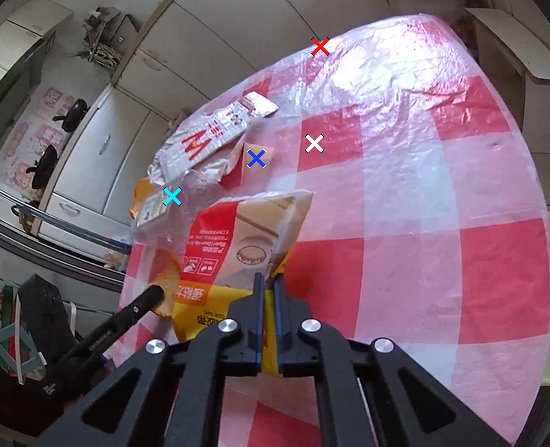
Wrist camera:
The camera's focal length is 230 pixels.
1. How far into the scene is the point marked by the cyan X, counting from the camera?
19.3 cm
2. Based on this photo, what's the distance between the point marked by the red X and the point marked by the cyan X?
24.0 cm
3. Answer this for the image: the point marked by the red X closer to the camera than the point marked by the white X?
no
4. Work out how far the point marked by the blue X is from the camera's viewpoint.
19.6 cm
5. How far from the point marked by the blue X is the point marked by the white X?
5.6 cm
